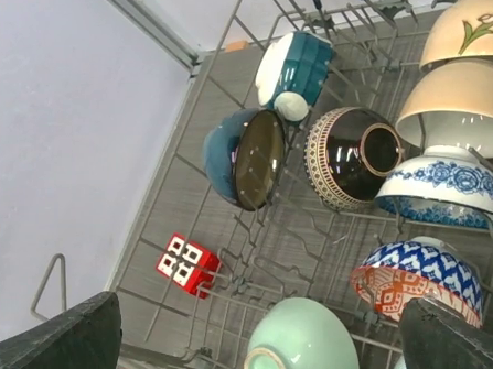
Query: By how much should the gripper move forward to bring its tips level with the pale green bowl seen at x=302, y=361?
(a) 10.9 cm
(b) 23.0 cm
Result: a
Query: which way to nudge the arm for the pale green bowl seen at x=302, y=361, left or right
(a) left
(b) right
Result: b
